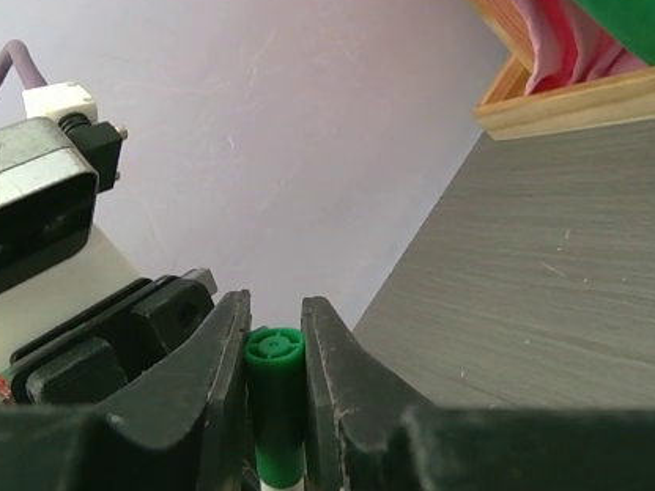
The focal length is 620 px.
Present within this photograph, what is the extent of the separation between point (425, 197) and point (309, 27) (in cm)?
28.0

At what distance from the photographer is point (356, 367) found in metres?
0.098

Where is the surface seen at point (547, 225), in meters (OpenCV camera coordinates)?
(0.219, -0.020, 0.634)

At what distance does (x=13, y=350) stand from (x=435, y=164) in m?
0.767

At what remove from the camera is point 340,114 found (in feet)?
2.687

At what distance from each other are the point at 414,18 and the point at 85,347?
31.20 inches

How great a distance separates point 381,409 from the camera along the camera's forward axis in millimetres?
81

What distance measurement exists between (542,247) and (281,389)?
540 millimetres

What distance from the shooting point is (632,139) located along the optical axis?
61.8cm

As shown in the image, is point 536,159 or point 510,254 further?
point 536,159

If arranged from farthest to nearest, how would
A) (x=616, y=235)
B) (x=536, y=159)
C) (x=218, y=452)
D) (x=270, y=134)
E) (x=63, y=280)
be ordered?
1. (x=270, y=134)
2. (x=536, y=159)
3. (x=616, y=235)
4. (x=63, y=280)
5. (x=218, y=452)

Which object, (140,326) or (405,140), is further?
(405,140)

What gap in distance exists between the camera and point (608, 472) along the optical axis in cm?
3.3

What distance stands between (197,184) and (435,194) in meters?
0.336

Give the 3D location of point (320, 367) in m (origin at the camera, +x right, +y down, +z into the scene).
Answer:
(-0.001, 0.019, 0.098)

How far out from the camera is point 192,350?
0.104 meters

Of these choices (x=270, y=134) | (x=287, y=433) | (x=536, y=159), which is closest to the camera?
(x=287, y=433)

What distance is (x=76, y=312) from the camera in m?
0.177

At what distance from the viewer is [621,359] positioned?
476 mm

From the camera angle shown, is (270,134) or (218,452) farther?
(270,134)

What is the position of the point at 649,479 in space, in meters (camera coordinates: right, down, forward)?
(0.017, 0.012, 0.033)

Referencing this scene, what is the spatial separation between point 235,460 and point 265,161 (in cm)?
69.9

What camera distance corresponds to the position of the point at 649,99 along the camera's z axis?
597mm
